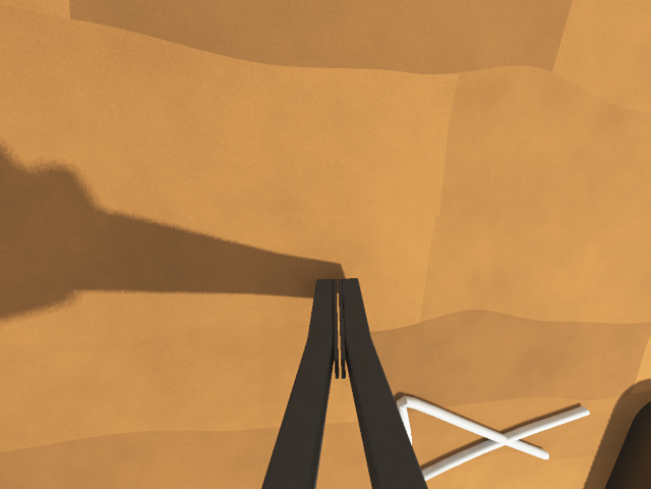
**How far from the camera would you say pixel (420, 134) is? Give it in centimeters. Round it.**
about 11 centimeters

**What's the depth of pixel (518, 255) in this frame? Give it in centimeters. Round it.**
about 14 centimeters

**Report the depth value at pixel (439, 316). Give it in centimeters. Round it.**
about 14 centimeters

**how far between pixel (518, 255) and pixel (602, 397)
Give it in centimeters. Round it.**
about 12 centimeters

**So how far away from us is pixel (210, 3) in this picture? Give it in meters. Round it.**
about 0.09 meters

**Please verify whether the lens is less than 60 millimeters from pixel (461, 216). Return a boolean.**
false

